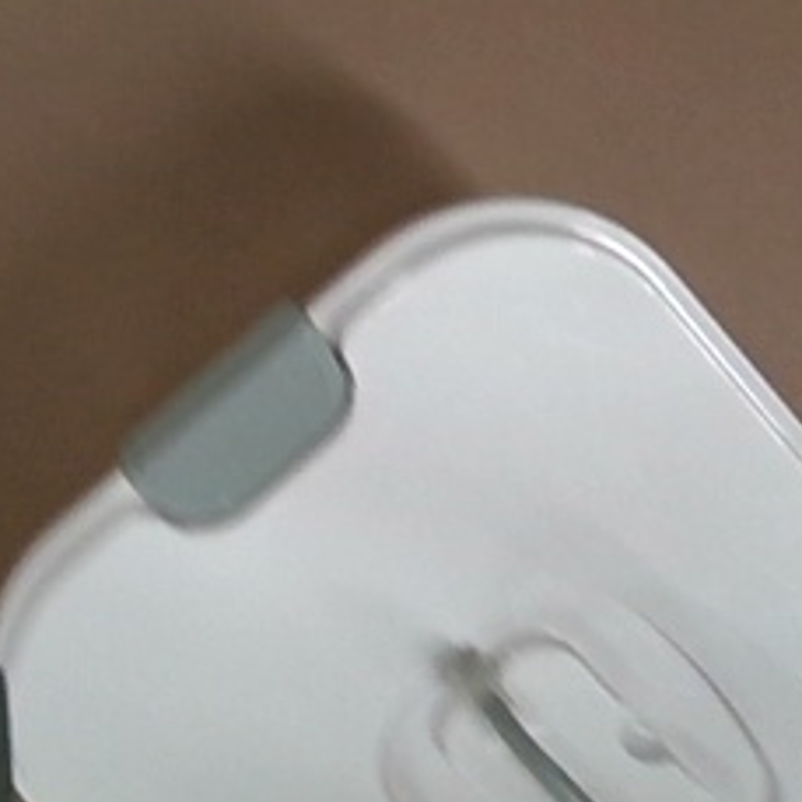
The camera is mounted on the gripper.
Q1. To drag the grey latch away from the centre of the photo, which way should it be pulled, right or left?
A1. left

Q2. Suppose the image were accidentally flipped top-to-bottom. On which side of centre would the grey latch then be, left or right?
A2. left

